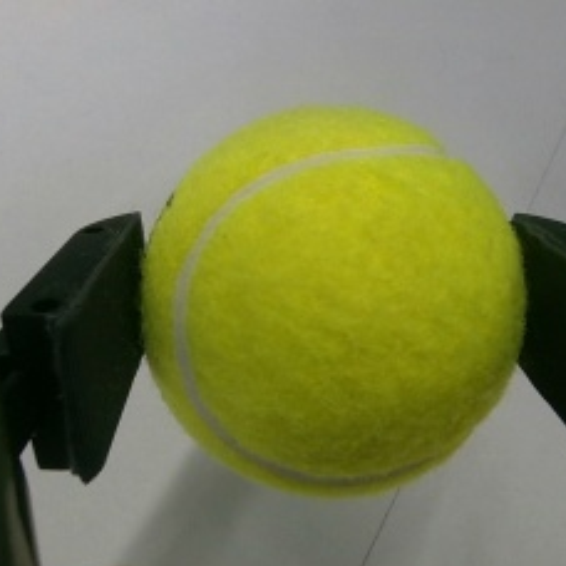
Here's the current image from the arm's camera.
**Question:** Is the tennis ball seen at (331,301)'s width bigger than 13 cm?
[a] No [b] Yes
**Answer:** [a] No

